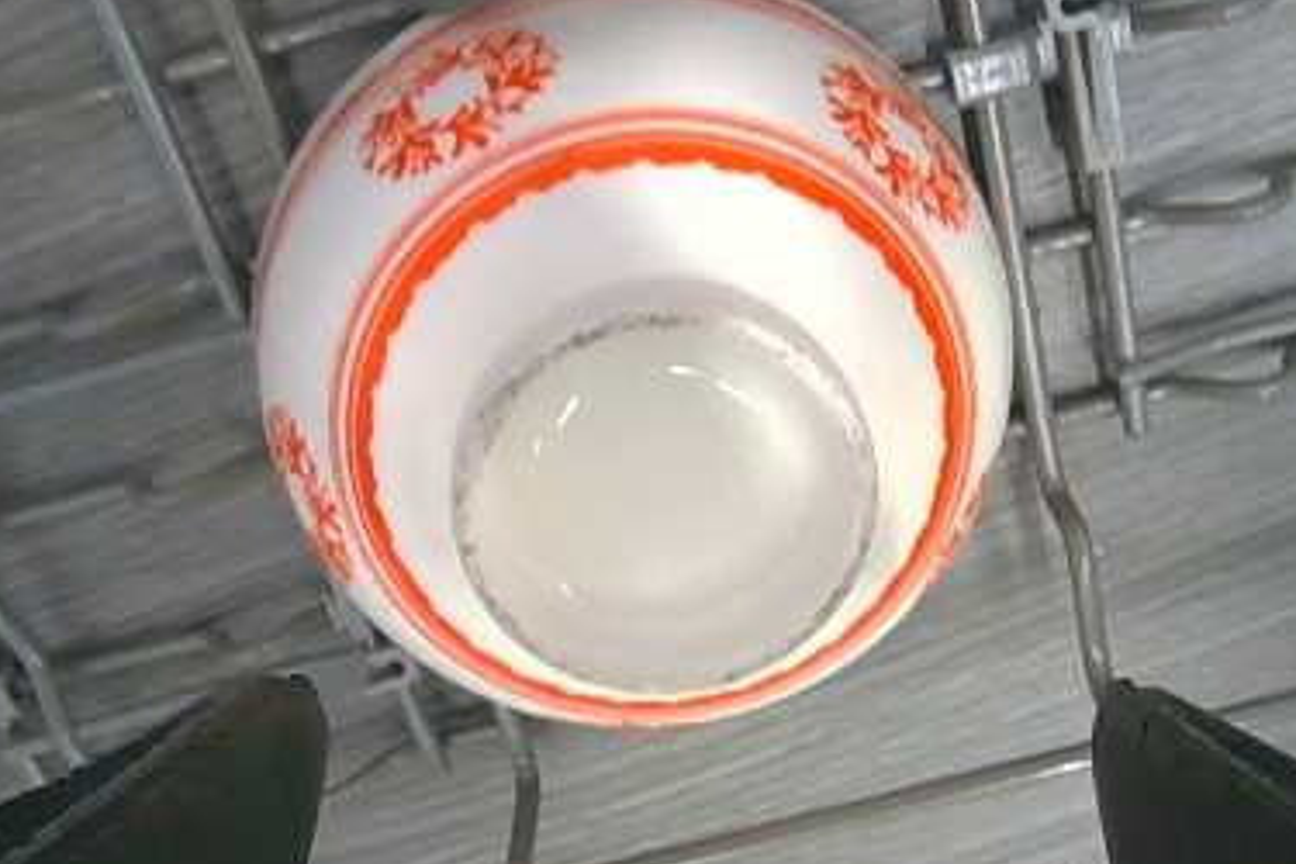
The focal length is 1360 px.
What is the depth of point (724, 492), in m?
0.154
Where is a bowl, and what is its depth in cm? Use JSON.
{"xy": [637, 312], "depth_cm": 14.6}
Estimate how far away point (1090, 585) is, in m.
0.227
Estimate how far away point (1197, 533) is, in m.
0.238
